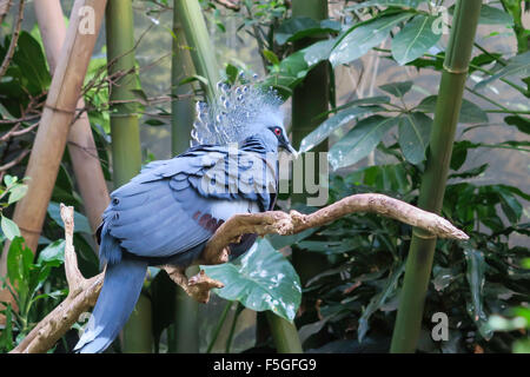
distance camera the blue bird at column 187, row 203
1.627 meters
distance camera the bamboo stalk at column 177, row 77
2.600 meters
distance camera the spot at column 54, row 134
2.111 meters
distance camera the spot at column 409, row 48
1.890 meters
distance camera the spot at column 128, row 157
2.294 meters
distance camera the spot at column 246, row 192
1.677 meters
